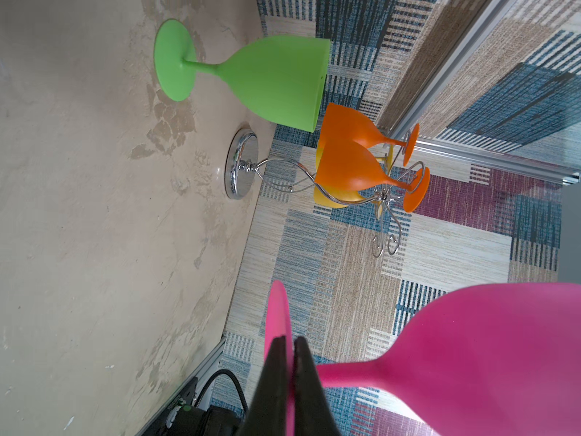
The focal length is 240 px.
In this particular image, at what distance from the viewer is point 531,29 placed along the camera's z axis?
394mm

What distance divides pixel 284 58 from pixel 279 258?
660 mm

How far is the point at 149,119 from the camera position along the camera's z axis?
254 millimetres

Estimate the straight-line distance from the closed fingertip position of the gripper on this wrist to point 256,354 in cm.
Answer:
80.4

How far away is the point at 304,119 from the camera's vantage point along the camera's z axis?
0.243m

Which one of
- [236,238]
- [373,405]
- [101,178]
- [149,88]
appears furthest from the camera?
[373,405]

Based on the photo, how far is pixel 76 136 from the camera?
186mm

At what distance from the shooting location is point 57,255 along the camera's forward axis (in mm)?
194

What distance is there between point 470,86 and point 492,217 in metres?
0.431

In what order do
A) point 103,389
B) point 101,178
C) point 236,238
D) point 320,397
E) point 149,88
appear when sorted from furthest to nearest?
1. point 236,238
2. point 103,389
3. point 149,88
4. point 101,178
5. point 320,397

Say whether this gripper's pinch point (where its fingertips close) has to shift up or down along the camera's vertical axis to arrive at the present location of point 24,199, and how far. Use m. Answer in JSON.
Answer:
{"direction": "up", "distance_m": 0.060}

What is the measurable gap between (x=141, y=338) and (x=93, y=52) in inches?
12.52

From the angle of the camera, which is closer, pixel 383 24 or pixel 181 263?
pixel 181 263

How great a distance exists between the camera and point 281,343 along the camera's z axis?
0.292ft

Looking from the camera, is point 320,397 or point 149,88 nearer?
point 320,397

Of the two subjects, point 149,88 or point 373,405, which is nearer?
point 149,88

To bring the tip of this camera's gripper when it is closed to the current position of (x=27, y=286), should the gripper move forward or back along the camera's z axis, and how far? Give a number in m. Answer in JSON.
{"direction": "forward", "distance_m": 0.083}

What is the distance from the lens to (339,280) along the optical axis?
31.38 inches

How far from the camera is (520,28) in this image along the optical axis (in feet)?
1.303

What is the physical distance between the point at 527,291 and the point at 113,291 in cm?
34.2

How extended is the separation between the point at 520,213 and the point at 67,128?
1.070 metres

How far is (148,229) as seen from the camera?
0.972 feet

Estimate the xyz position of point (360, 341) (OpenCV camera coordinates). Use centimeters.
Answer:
(21.7, 36.0, 76.7)

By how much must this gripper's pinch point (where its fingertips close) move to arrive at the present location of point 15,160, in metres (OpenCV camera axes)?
(-0.175, -0.083, 0.057)

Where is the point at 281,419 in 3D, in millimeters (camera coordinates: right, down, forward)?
(-2, 47, 61)

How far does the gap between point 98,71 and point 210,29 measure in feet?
0.628

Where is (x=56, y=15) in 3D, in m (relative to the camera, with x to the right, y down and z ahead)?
(-0.152, -0.123, 0.155)
